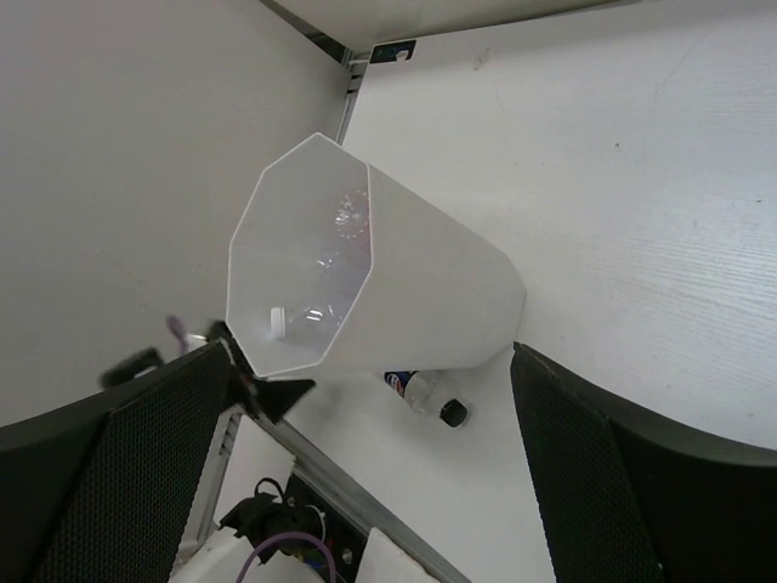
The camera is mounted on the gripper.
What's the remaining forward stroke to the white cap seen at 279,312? Roughly 22 centimeters.
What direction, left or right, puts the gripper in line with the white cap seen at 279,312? Left.
